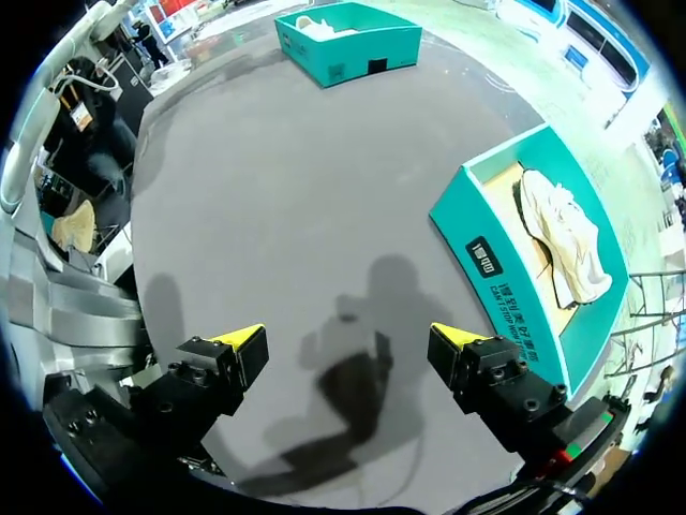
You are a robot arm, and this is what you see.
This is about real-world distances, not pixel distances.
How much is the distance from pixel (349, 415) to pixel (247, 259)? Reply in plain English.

I get 0.306 m.

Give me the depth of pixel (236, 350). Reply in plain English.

The depth is 0.080 m.

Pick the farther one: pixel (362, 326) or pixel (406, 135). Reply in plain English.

Pixel (406, 135) sits farther back.

